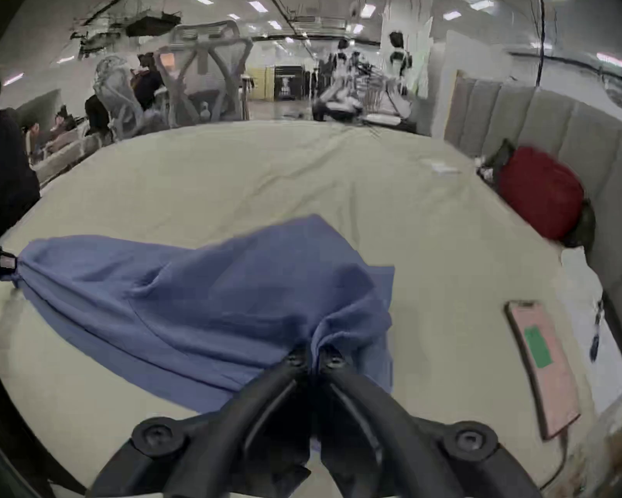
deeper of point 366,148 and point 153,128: Point 153,128.
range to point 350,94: 3000 millimeters.
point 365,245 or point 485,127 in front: Point 365,245.
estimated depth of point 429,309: 173 millimeters.
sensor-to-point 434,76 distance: 2068 millimeters.
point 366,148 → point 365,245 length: 387 millimeters.
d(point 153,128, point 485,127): 2021 millimeters.
